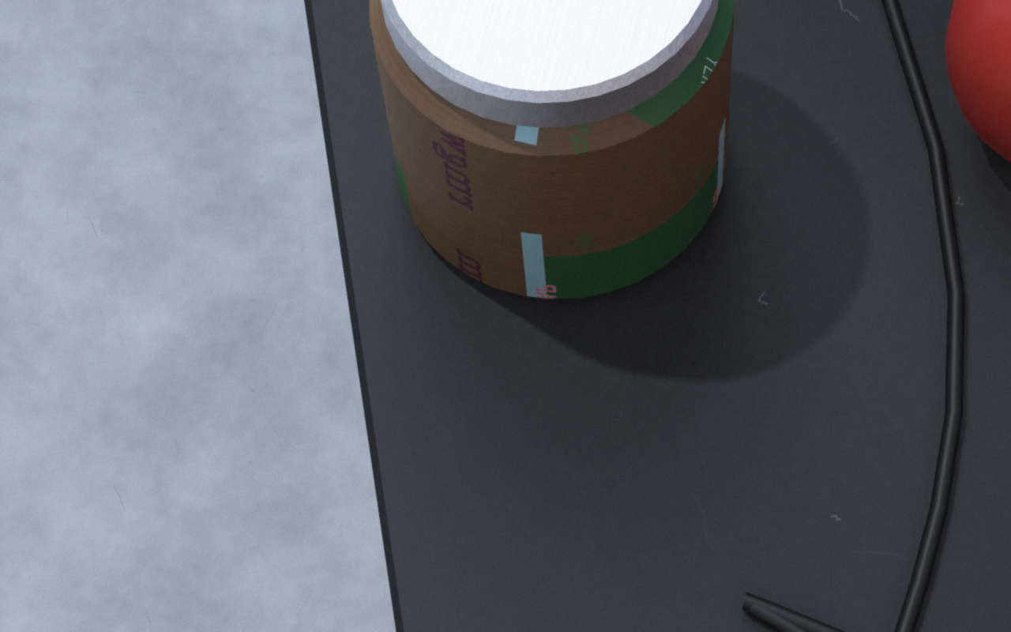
How much distance separates the camera from the spot at <454, 117>?
Answer:
Approx. 23.4 in
Compare the spot at <216, 39> with the spot at <655, 310>: which one is closer to the camera?
Answer:
The spot at <655, 310>
Depth of the spot at <171, 356> from the viewer?
Answer:
Approx. 60.8 in
